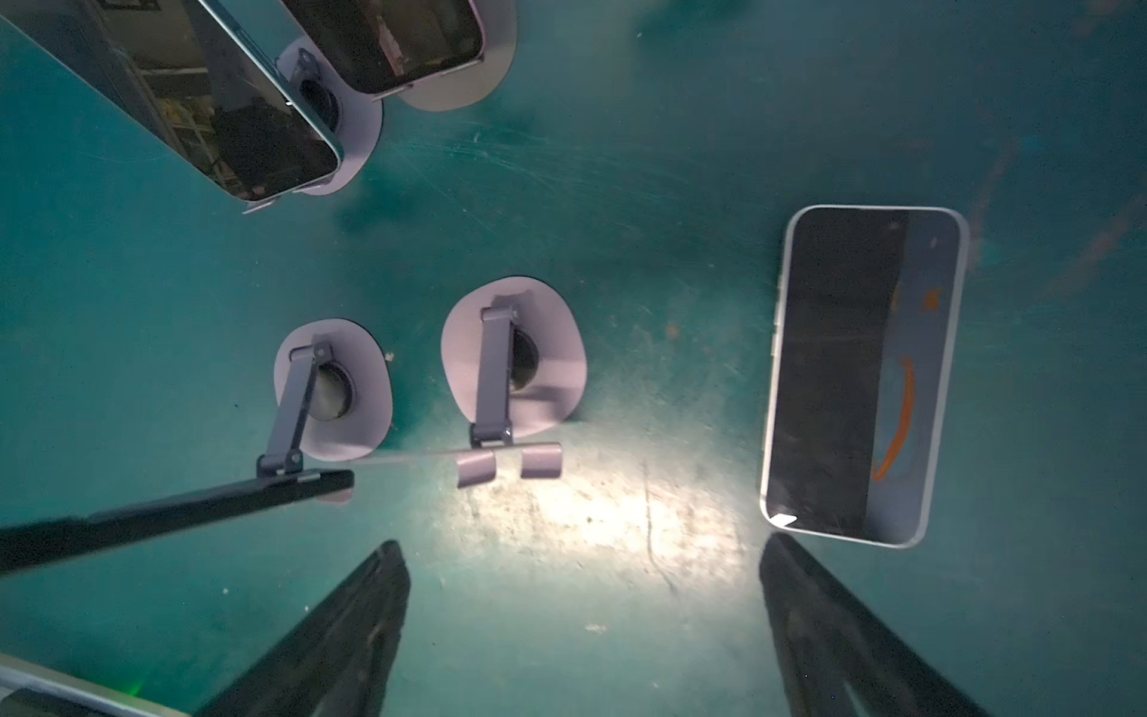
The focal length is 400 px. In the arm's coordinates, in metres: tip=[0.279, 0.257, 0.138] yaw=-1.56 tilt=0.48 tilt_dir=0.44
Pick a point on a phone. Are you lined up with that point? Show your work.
Phone: pixel (874, 264)
Going straight down, the gripper lands at: (620, 422)
Offset right in the picture: about 0.117 m
Offset up in the picture: about 0.076 m
Picture right, in the arm's axes = (cos(yaw), sin(yaw)) = (cos(-1.56), sin(-1.56)) = (0.011, -1.000)
Picture up, in the arm's axes = (-sin(yaw), cos(yaw)) = (1.000, 0.011)
Move = offset right * picture right + offset up * picture up = 0.117 * (0.011, -1.000) + 0.076 * (1.000, 0.011) = (0.077, -0.116) m
Target = tip + move = (0.279, 0.257) + (0.077, -0.116) = (0.356, 0.141) m
Length of the move = sqrt(0.077^2 + (-0.116)^2) = 0.139 m
Lined up (within 0.02 m)? 0.139 >= 0.02, so no
